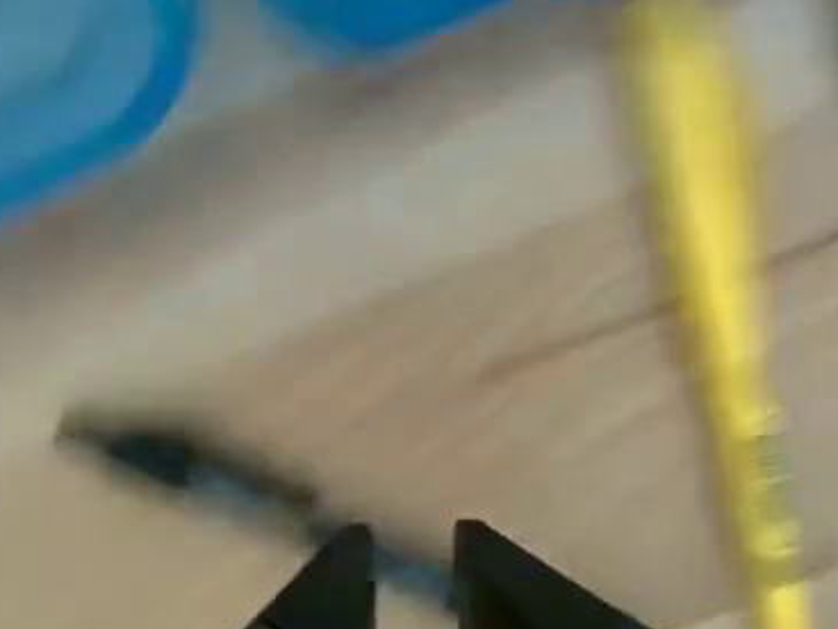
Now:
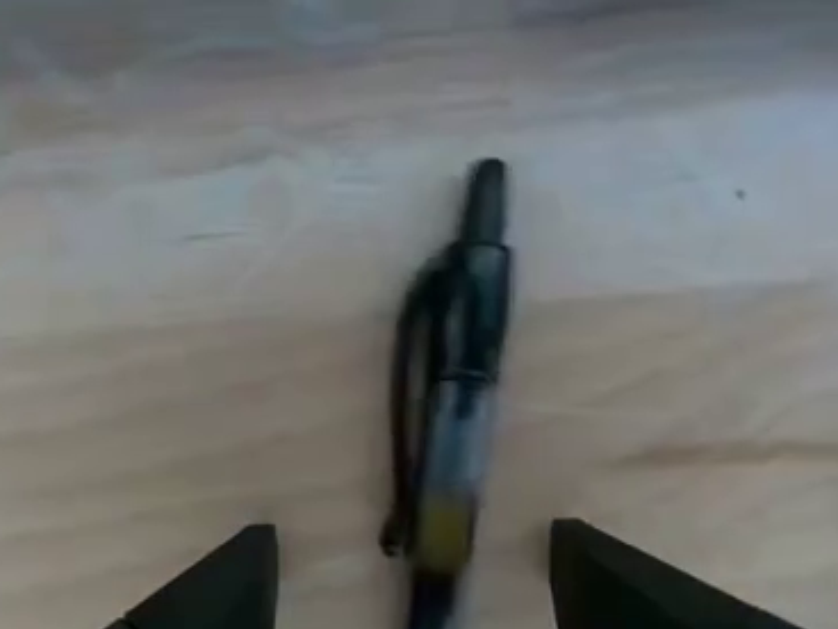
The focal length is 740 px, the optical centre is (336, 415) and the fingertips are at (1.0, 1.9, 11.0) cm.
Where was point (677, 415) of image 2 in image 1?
[503, 339]
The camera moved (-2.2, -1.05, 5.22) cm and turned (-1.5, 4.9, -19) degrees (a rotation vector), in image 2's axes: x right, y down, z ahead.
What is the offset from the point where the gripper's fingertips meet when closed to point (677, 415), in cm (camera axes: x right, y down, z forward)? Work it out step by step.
In image 1: (503, 339)
Lens distortion: small
With the camera's turn undone = (503, 339) rotated by (1.5, -4.9, 19) degrees = (457, 369)
Disparity in x = 457 - 677 = -220 px
Pixels from centre = 457 - 336 = 121 px
Depth = (focal length * move right - pixels from centre * move ahead) / disparity = (740 * (-2.2) - 121 * 5.22) / (-220) = (-1628 - 631.62) / (-220) = -2259.62 / (-220) = 10.3 cm
Right of the camera = (x - centre x) * depth / focal length = (677 - 336) * 10.3 / 740 = 4.7 cm
Down from the camera = (y - centre y) * depth / focal length = (415 - 415) * 10.3 / 740 = 0.0 cm
Offset = (right, down, depth) - fingertips = (4.7, 0.0, 10.3) - (1.0, 1.9, 11.0) = (3.7, -1.9, -0.7) cm
Between the fingers? no
